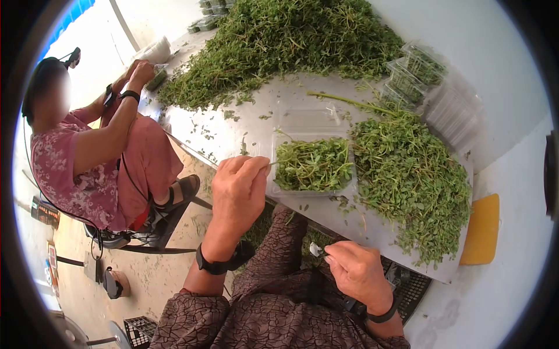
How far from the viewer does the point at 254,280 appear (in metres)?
0.395

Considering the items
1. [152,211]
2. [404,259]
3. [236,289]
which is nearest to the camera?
[404,259]

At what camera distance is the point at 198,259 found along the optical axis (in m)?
0.230

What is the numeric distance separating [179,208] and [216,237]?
558mm

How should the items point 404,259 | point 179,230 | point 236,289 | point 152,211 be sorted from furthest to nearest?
point 179,230
point 152,211
point 236,289
point 404,259

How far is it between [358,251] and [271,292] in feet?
0.743

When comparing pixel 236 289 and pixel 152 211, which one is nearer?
pixel 236 289

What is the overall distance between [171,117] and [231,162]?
1.030ft

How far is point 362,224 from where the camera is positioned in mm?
271

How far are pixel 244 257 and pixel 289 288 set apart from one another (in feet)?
0.496

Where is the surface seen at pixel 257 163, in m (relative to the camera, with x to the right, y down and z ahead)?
(-0.037, -0.015, 0.231)

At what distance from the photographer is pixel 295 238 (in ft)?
1.425

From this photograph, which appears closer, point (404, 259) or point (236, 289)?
point (404, 259)

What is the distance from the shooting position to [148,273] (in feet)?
2.777

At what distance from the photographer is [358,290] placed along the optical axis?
0.654 feet

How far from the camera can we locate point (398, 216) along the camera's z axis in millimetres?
267

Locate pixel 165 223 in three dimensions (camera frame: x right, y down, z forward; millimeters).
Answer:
(-513, 206, 616)

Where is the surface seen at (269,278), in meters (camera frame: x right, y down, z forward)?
(-0.040, 0.258, 0.391)

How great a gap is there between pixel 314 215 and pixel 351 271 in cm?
11.4

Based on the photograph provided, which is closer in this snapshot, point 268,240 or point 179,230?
point 268,240

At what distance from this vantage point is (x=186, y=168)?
3.718ft

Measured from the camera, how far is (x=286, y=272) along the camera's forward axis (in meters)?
0.415

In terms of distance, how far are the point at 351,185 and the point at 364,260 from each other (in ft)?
0.437
